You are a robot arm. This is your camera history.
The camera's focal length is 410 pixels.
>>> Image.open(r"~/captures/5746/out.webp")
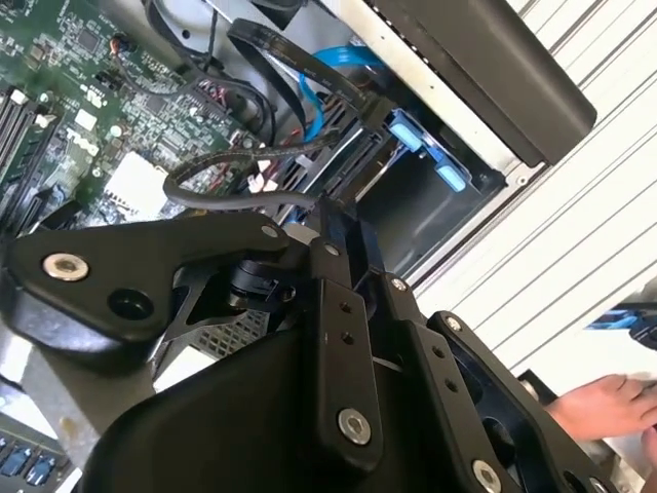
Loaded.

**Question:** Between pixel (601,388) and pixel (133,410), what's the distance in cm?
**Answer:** approximately 73.6cm

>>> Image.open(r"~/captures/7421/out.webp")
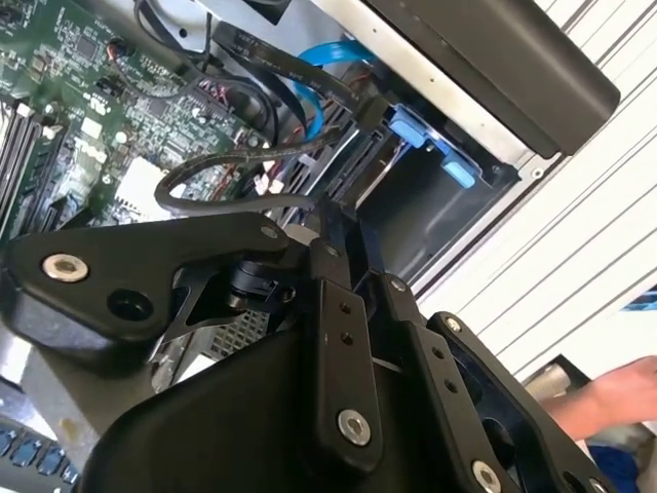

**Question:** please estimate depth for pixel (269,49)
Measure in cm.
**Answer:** approximately 13.4cm

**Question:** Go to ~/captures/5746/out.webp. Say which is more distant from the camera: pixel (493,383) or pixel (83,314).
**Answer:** pixel (493,383)

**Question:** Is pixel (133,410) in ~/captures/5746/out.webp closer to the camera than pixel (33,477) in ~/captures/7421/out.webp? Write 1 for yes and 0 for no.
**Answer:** 1

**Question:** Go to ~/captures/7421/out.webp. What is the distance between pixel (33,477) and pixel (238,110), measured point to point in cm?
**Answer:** approximately 33.7cm

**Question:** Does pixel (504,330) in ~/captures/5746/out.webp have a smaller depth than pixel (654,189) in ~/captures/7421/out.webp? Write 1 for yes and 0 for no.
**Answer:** 0

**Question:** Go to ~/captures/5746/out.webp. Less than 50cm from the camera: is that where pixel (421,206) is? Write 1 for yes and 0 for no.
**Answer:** 1

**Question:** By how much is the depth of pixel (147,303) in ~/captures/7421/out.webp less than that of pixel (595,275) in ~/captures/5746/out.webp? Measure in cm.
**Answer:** 33.1cm

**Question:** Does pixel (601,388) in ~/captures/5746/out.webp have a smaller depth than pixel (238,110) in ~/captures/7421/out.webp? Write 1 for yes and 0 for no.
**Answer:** 0

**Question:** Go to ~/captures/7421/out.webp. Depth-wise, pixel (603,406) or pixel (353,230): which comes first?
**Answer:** pixel (353,230)

